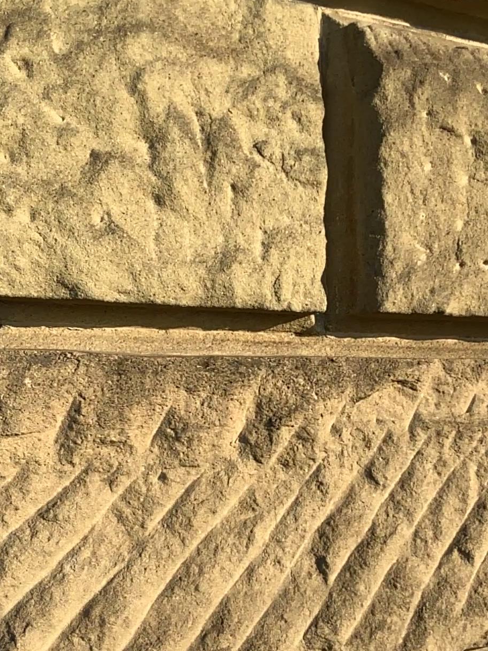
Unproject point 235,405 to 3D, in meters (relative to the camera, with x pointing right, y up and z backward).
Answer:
(-0.01, -0.10, -1.10)

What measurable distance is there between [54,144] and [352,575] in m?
0.68

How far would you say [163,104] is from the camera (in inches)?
44.1

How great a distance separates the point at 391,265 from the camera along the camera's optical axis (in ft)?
4.06

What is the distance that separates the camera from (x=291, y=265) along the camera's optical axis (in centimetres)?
118

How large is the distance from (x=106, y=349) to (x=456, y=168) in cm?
60

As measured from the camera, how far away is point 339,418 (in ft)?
3.84

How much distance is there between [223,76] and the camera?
3.82 feet

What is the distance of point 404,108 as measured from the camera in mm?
1249

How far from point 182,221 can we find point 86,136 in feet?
0.51

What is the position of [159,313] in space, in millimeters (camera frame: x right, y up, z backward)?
(-117, 16, -1188)

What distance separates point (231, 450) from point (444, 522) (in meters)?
0.36

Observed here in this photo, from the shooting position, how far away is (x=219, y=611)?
3.56ft

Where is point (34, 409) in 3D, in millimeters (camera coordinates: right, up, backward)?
(-242, -98, -998)

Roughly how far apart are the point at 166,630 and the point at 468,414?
1.78 feet

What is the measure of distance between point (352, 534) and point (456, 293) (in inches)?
15.4

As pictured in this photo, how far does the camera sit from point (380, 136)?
125 centimetres

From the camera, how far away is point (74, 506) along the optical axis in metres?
1.02
